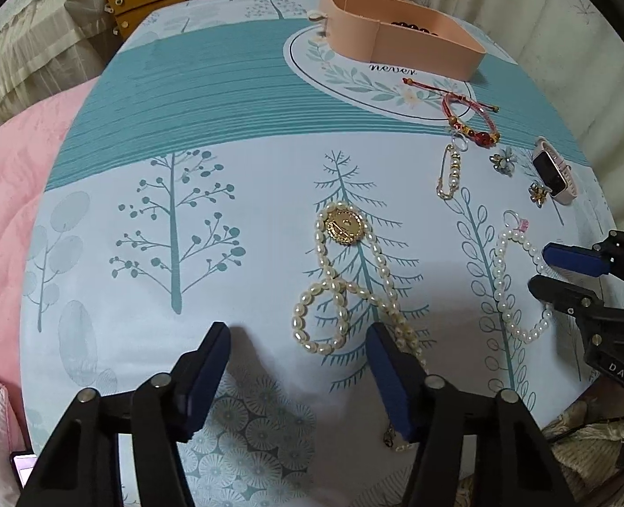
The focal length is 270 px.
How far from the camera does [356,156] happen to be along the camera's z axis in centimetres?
16.6

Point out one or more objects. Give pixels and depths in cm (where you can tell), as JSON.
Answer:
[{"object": "long pearl necklace", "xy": [340, 287]}, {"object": "pink box", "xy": [402, 40], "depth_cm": 18.6}]

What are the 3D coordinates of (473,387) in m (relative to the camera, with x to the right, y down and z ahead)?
(0.095, 0.076, 0.123)

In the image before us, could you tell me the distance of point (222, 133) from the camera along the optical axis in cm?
16.6

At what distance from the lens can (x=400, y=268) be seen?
143mm

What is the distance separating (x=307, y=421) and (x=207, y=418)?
0.049 m

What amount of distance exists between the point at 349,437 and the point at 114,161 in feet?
0.770

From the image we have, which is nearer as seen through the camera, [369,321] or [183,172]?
[369,321]

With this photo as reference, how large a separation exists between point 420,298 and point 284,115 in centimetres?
15.0

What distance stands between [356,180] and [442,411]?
5.22 inches

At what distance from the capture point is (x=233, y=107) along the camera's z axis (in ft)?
0.577

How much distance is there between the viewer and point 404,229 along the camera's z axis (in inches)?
5.96

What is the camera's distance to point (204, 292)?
13.0 cm

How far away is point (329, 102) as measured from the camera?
184 millimetres

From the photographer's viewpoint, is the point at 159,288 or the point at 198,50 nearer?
the point at 159,288

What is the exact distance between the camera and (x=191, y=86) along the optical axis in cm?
18.5

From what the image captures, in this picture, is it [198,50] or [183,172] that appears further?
[198,50]

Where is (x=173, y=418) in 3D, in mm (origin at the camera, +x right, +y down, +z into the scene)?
(-40, 49, 62)
